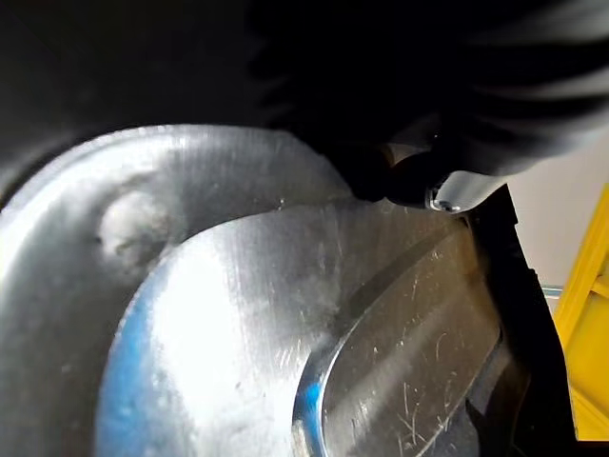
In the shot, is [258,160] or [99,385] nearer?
[99,385]

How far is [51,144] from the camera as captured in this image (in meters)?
0.084

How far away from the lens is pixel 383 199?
0.127 meters

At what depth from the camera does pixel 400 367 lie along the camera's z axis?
0.121 metres

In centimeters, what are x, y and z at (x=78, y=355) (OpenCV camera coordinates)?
(-5.7, 2.9, 7.0)

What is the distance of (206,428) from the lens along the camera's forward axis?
77mm

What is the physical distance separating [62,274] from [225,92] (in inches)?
2.69

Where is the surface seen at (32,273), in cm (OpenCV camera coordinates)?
(-7.6, 1.0, 7.8)

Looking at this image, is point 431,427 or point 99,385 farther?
point 431,427

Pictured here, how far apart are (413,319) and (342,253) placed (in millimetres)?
50

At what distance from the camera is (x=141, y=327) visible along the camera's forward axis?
73 mm

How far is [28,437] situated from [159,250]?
53mm

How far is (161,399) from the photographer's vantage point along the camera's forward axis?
0.238ft

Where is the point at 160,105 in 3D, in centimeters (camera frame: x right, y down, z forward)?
(-4.2, -3.6, 7.9)

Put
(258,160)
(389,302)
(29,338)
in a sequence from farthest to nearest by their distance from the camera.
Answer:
(389,302) > (258,160) > (29,338)

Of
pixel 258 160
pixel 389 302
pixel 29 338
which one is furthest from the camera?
pixel 389 302

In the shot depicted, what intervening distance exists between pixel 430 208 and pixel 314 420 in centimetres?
7.9

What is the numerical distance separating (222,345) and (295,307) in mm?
26

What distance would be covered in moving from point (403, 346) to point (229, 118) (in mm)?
112

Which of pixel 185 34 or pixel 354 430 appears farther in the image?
pixel 354 430

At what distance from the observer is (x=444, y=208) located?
0.090 meters

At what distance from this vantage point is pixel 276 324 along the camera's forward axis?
9.3 cm

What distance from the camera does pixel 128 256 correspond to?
0.082m
